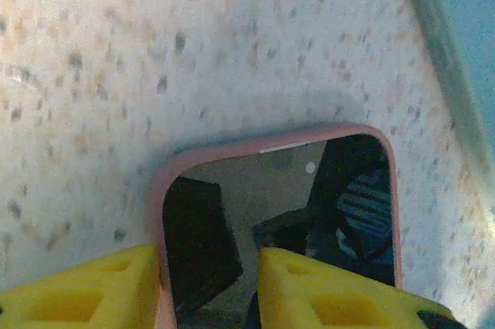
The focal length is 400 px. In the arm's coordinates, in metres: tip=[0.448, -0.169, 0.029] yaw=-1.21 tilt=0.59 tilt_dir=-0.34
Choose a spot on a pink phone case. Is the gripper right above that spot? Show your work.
Pink phone case: pixel (156, 204)
Spot straight below the gripper: (196, 257)
Error right in the picture ≈ -0.010 m
Error up in the picture ≈ 0.014 m
Picture right, in the arm's axes = (cos(yaw), sin(yaw)) = (cos(-1.21), sin(-1.21)) = (0.353, -0.936)
Picture up, in the arm's axes = (-sin(yaw), cos(yaw)) = (0.936, 0.353)
Move = error right × picture right + error up × picture up = -0.010 × (0.353, -0.936) + 0.014 × (0.936, 0.353) = (0.010, 0.014) m
Target = tip + move = (0.448, -0.169) + (0.010, 0.014) = (0.458, -0.155) m
Length of the move = √(0.010² + 0.014²) = 0.017 m
Lined up (within 0.02 m)? 0.017 < 0.02, so yes
